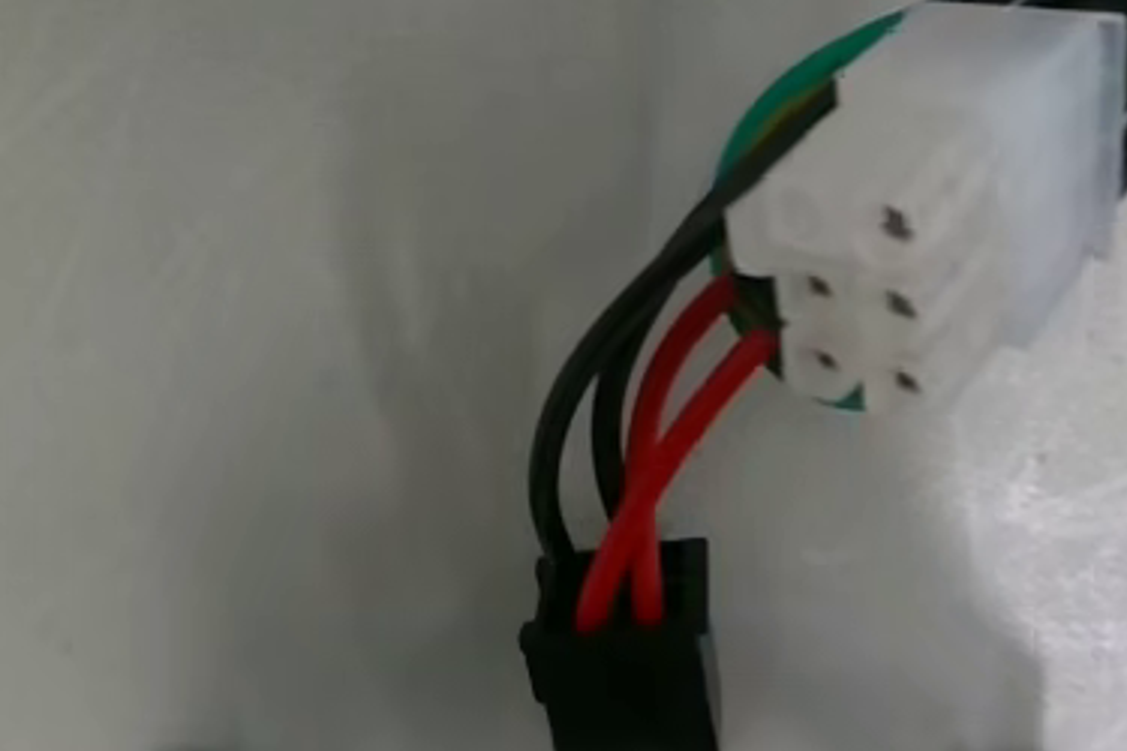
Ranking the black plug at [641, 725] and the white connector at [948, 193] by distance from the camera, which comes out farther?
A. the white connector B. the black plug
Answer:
B. the black plug
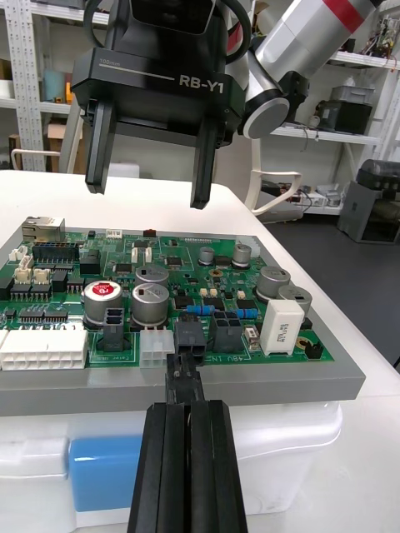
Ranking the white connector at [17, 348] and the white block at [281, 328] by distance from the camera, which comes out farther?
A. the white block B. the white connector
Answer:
A. the white block
